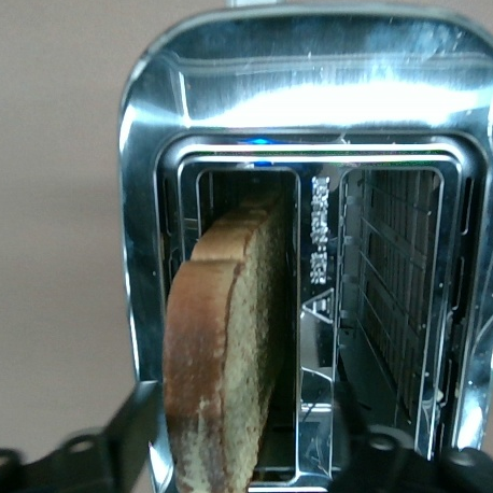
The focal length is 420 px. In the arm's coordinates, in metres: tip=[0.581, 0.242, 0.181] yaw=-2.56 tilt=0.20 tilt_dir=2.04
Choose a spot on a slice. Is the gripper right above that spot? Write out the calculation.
Slice: pixel (227, 300)
Spot straight below the gripper: (244, 399)
Error right in the image ~ -0.001 m
Error up in the image ~ 0.053 m
Image right, in the arm's axes = (cos(yaw), sin(yaw)) = (cos(-2.56), sin(-2.56)) = (-0.836, -0.549)
Image up, in the arm's axes = (-sin(yaw), cos(yaw)) = (0.549, -0.836)
Move = error right * image right + error up * image up = -0.001 * (-0.836, -0.549) + 0.053 * (0.549, -0.836) = (0.030, -0.044) m
Goal = tip + move = (0.581, 0.242) + (0.030, -0.044) = (0.611, 0.198) m
Distance to move = sqrt(0.030**2 + (-0.044)**2) = 0.053 m
Lined up (within 0.02 m)? 0.053 >= 0.02, so no
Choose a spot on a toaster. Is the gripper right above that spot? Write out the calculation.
Toaster: pixel (378, 112)
Spot straight below the gripper: (244, 399)
Error right in the image ~ 0.049 m
Error up in the image ~ 0.108 m
Image right, in the arm's axes = (cos(yaw), sin(yaw)) = (cos(-2.56), sin(-2.56)) = (-0.836, -0.549)
Image up, in the arm's axes = (-sin(yaw), cos(yaw)) = (0.549, -0.836)
Move = error right * image right + error up * image up = 0.049 * (-0.836, -0.549) + 0.108 * (0.549, -0.836) = (0.018, -0.117) m
Goal = tip + move = (0.581, 0.242) + (0.018, -0.117) = (0.599, 0.125) m
Distance to move = sqrt(0.018**2 + (-0.117)**2) = 0.118 m
Lined up (within 0.02 m)? 0.118 >= 0.02, so no
